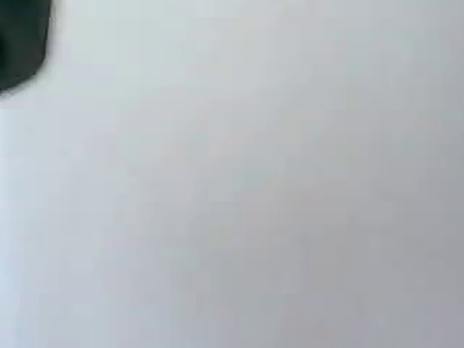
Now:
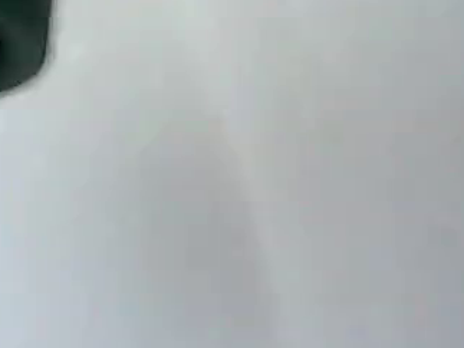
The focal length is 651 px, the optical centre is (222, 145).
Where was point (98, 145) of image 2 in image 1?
[174, 187]
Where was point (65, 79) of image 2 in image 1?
[161, 125]
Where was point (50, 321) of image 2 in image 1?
[93, 332]
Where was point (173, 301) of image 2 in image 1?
[205, 339]
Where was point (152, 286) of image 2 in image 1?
[191, 322]
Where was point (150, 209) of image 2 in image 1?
[205, 253]
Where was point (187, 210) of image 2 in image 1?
[237, 262]
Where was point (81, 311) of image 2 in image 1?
[122, 329]
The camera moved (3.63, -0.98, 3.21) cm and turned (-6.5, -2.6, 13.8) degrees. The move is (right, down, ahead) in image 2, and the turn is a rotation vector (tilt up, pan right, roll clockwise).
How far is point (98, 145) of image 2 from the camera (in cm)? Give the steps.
In image 1: (174, 187)
Lens distortion: small
Without the rotation = (174, 187) rotated by (6.5, 2.6, -13.8) degrees = (206, 120)
Parallax in x = 206 - 98 = 108 px
Pixels from centre = 206 - 222 = -16 px
Depth = (focal length × move right - pixels from centre × move ahead) / parallax = (651 × 3.63 - (-16) × 3.21) / 108 = (2363.13 - (-51.36)) / 108 = 2414.49 / 108 = 22.4 cm
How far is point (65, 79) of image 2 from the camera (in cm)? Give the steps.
In image 1: (161, 125)
Lens distortion: small
Without the rotation = (161, 125) rotated by (6.5, 2.6, -13.8) degrees = (178, 63)
Parallax in x = 178 - 65 = 113 px
Pixels from centre = 178 - 222 = -44 px
Depth = (focal length × move right - pixels from centre × move ahead) / parallax = (651 × 3.63 - (-44) × 3.21) / 113 = (2363.13 - (-141.24)) / 113 = 2504.37 / 113 = 22.2 cm
